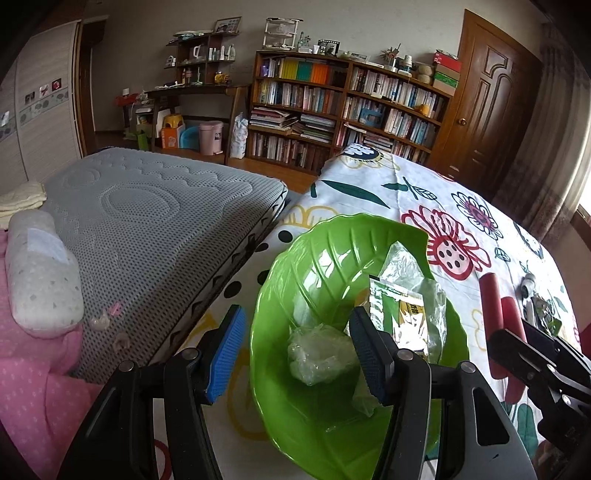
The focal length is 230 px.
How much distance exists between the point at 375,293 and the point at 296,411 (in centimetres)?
9.4

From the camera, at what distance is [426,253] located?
0.720ft

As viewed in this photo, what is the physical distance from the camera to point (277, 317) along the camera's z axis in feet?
0.51

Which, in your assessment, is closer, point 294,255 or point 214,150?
point 294,255

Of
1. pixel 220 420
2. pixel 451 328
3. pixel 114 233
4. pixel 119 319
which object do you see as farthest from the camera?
pixel 114 233

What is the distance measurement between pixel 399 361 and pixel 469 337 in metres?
0.20

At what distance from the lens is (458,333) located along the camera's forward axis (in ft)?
0.49

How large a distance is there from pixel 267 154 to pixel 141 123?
1717 millimetres

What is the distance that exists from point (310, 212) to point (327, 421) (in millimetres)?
235

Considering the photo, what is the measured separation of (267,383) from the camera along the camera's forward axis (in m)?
0.12

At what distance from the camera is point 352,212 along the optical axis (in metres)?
0.30

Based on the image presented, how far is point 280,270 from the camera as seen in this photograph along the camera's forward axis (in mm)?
167

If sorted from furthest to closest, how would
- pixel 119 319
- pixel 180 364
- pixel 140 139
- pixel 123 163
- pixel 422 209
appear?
pixel 140 139, pixel 123 163, pixel 119 319, pixel 422 209, pixel 180 364

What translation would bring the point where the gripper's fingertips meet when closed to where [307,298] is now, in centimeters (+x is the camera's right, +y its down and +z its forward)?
(1.0, 0.6, 5.9)

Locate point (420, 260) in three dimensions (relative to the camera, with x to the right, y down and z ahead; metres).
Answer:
(0.133, 0.011, 0.219)

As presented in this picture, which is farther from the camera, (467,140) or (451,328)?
(467,140)

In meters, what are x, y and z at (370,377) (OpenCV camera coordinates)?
(0.030, 0.051, 0.078)

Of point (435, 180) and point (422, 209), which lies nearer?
point (422, 209)

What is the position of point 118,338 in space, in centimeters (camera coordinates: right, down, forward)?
(-42.7, 21.0, 38.9)

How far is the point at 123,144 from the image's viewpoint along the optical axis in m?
2.11

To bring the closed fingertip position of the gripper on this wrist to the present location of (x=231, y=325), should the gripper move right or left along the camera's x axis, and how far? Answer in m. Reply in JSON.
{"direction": "left", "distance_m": 0.030}

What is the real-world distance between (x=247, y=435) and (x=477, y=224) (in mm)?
509

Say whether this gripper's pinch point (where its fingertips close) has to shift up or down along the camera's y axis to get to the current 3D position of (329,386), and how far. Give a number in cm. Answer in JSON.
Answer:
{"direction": "down", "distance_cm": 6.3}

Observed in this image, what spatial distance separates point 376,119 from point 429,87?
1.748 ft

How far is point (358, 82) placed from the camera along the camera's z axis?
1.37 m

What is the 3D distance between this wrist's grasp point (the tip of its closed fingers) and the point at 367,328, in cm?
4.7

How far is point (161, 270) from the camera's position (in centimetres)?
56.2
